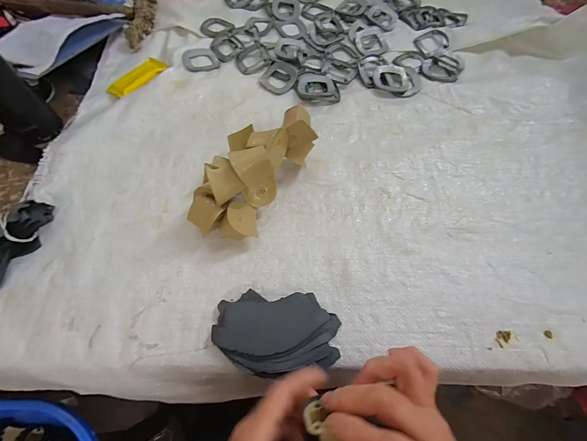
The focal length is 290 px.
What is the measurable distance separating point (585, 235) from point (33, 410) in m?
0.76

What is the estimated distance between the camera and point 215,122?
46.8 centimetres

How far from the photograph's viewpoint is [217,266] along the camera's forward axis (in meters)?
0.36

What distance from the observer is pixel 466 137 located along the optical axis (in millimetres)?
454

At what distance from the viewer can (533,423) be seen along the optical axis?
0.85 m

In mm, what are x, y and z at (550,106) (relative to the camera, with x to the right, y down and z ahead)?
(421, -187, 468)

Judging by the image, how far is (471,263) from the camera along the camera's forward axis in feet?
1.19

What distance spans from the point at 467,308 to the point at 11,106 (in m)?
0.66

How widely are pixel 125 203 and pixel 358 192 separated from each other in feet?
1.08

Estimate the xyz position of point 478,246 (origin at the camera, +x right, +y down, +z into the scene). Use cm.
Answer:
(24.0, 3.4, 37.0)

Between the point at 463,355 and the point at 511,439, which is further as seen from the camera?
the point at 511,439

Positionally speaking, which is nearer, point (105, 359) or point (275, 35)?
point (105, 359)

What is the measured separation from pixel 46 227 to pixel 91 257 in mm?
85

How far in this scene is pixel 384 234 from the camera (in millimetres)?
377

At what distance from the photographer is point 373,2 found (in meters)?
0.61

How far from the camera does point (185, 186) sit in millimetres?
409

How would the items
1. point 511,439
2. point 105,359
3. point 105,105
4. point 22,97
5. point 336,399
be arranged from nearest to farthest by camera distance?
point 336,399
point 105,359
point 22,97
point 105,105
point 511,439

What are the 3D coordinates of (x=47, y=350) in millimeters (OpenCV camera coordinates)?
(-262, 139, 305)

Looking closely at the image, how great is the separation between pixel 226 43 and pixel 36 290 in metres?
0.51

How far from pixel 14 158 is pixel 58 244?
0.635 feet

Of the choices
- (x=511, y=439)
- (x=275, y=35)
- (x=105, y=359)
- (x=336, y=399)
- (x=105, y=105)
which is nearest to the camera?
(x=336, y=399)

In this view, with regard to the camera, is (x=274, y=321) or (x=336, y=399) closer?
(x=336, y=399)

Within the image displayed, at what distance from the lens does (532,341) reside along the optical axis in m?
0.32
